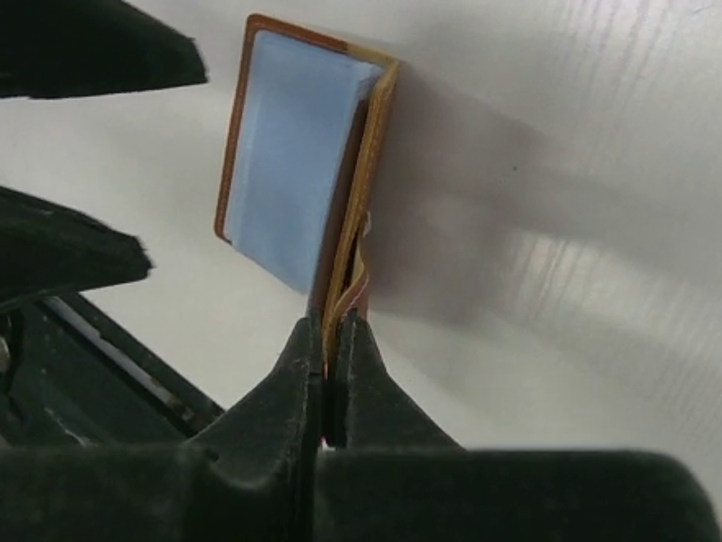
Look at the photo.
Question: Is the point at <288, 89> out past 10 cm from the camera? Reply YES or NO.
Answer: YES.

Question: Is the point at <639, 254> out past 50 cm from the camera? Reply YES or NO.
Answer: NO.

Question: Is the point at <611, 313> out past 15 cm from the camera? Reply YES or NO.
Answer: YES.

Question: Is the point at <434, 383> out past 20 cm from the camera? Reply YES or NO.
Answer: YES.

